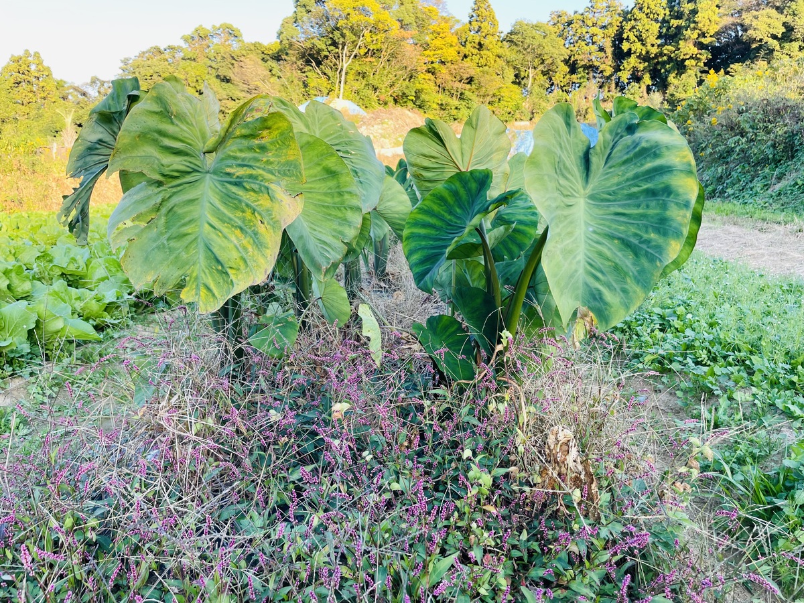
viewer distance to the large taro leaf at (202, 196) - 1.4 metres.
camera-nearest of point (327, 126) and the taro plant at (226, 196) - The taro plant at (226, 196).
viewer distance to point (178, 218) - 1.4 metres.
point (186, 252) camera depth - 1.3 metres.
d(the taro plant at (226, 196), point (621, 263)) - 0.9 metres.
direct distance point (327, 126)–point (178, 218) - 0.6 metres.
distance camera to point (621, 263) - 1.3 metres.
